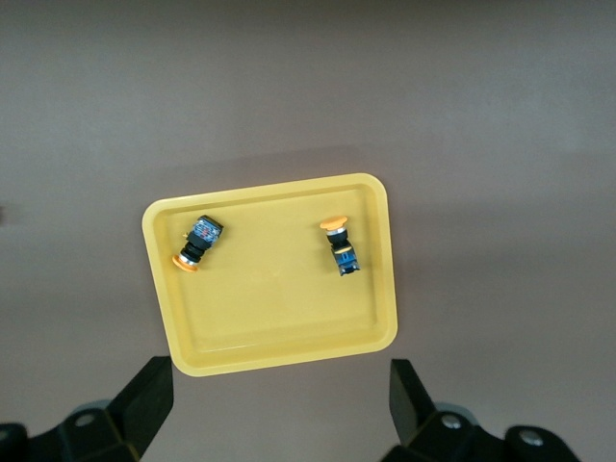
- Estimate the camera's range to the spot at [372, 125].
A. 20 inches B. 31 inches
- A
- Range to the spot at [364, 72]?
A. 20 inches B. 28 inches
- A
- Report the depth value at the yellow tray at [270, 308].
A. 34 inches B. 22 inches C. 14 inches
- B
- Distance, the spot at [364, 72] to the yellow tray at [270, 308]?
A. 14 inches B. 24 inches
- A
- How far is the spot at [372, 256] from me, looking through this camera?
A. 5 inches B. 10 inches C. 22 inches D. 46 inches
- C
